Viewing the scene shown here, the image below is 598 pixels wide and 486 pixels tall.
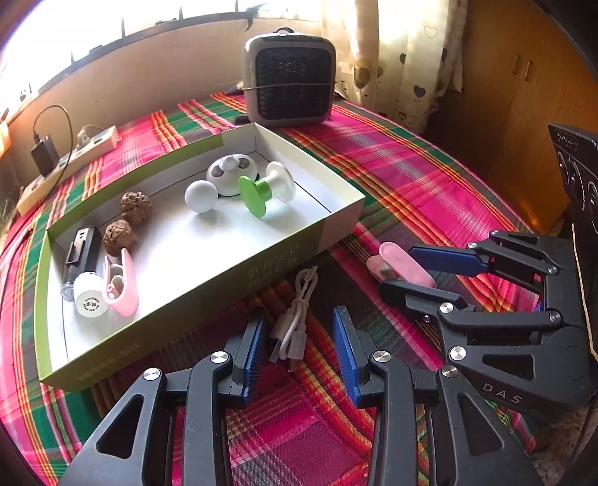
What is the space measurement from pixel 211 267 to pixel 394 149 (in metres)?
0.26

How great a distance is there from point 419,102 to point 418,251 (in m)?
0.82

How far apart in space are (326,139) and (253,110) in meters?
0.10

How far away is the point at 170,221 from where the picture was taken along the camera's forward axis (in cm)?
16.5

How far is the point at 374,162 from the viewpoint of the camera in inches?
9.30

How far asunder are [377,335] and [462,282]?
91mm

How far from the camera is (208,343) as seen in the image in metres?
0.12

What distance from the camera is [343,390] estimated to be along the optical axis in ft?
0.35

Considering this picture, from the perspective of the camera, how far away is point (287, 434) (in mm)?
90

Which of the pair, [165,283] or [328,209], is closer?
[165,283]

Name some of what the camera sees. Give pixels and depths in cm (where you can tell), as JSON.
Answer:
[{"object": "heater", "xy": [287, 75], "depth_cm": 21.2}, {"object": "coiled white cable", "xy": [294, 318]}]

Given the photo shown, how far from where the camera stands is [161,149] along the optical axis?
243mm

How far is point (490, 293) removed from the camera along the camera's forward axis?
0.462 ft

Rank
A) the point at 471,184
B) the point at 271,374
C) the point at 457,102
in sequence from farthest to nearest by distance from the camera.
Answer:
the point at 457,102 → the point at 471,184 → the point at 271,374

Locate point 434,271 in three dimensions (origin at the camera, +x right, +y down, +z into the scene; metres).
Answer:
(0.103, 0.013, 0.154)

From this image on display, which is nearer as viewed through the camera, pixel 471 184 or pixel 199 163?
pixel 199 163

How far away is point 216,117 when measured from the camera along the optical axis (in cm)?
30.6

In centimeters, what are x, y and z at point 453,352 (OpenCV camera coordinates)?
(6.3, 4.0, 7.2)
